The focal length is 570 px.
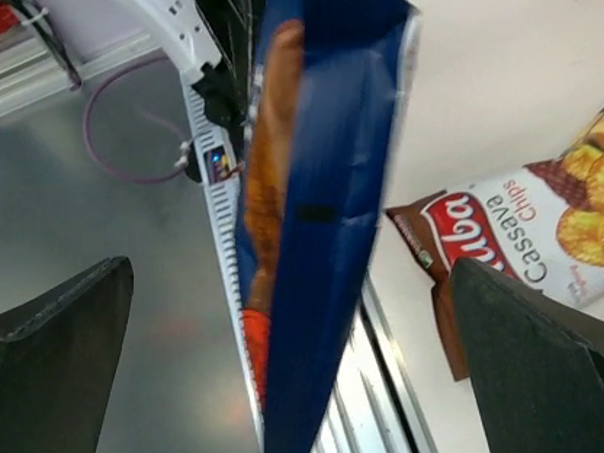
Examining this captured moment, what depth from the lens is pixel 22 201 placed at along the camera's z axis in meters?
0.78

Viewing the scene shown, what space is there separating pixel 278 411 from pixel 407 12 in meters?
0.10

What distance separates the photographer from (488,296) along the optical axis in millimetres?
122

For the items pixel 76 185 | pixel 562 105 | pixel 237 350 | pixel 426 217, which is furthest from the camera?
pixel 76 185

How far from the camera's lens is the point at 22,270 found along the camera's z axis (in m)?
0.72

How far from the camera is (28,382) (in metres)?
0.09

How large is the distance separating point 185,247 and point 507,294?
588 mm

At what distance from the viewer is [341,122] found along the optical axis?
121 millimetres

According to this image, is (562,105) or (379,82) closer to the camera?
(379,82)

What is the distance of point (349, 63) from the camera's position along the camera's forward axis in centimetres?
11.8

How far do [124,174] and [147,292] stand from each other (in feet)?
0.61

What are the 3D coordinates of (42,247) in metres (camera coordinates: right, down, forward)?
(-0.335, 0.027, 0.732)

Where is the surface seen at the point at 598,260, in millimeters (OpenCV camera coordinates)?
(247, 28, 474)

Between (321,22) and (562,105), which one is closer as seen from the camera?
(321,22)

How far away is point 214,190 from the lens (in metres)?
0.70

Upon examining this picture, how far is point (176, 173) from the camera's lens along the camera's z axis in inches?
28.63

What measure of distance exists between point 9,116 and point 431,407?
76.6 cm

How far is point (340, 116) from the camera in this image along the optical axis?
0.395 feet

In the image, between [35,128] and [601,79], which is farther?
[35,128]

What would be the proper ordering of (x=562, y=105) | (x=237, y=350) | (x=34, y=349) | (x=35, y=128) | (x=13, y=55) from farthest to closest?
(x=13, y=55)
(x=35, y=128)
(x=562, y=105)
(x=237, y=350)
(x=34, y=349)

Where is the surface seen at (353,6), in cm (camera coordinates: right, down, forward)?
(1.1, -4.5, 11.3)

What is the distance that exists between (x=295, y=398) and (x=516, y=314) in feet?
0.19

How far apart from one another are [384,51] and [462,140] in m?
0.55
